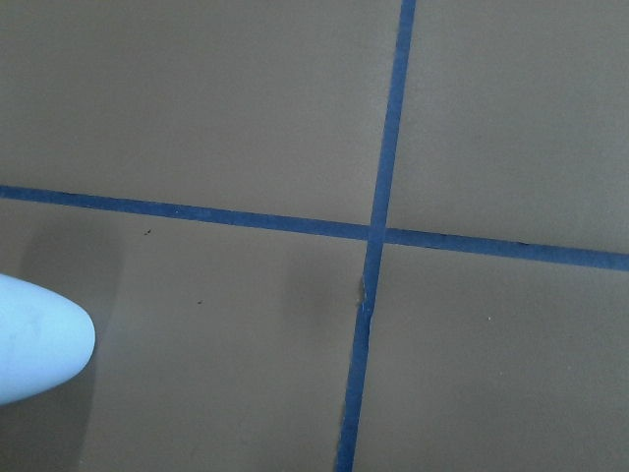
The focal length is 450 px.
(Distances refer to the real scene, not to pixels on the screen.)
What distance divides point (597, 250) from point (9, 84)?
1.498ft

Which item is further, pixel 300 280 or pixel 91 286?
pixel 91 286

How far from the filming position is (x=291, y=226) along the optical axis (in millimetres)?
305

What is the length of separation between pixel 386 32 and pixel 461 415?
0.261 m

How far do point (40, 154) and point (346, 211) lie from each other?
0.803 feet

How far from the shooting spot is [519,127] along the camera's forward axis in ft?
0.971

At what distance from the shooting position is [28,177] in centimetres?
35.0

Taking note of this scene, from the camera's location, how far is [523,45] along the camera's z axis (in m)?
0.309

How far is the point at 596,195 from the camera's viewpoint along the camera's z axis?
0.912 feet

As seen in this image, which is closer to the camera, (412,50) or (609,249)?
(609,249)

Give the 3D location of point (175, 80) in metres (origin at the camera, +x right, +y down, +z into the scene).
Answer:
(-0.108, -0.119, 0.350)

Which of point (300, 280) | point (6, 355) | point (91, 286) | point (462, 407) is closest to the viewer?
point (6, 355)

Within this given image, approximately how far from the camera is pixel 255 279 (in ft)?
0.985

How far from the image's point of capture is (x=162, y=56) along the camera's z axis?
357 millimetres

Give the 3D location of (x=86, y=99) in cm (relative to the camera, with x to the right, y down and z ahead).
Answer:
(-18.1, -10.7, 35.9)

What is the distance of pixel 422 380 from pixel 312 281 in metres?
0.089

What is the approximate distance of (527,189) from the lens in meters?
0.286

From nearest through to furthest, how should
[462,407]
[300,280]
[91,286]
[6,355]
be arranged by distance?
[6,355] < [462,407] < [300,280] < [91,286]

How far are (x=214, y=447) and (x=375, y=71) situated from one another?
27.2 cm

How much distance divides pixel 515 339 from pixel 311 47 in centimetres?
24.4

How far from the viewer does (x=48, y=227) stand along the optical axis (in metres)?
0.336

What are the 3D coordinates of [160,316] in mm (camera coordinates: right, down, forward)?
(-104, 55, 305)
